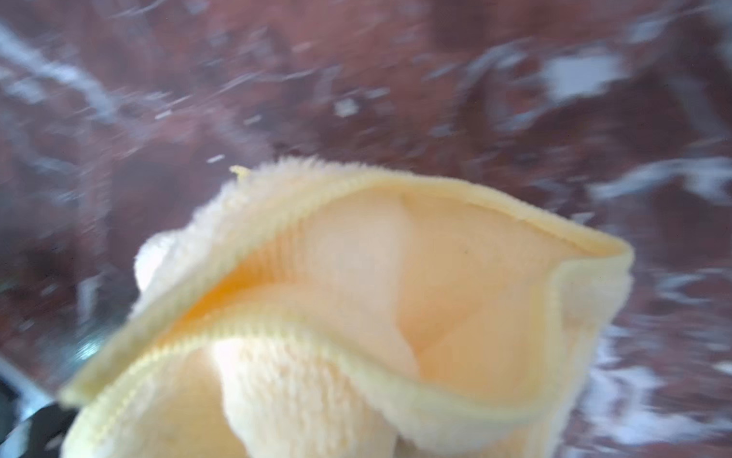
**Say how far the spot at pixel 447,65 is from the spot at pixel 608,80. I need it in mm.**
51 mm

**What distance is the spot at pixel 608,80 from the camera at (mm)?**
Roughly 114 mm.

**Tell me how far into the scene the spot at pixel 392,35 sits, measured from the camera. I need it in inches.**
It's about 4.7 in away.

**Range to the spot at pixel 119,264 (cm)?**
Roughly 17.5 cm from the viewpoint.

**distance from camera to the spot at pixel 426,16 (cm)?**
It's about 11.6 cm away.

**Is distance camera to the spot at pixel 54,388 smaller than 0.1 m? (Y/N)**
N.

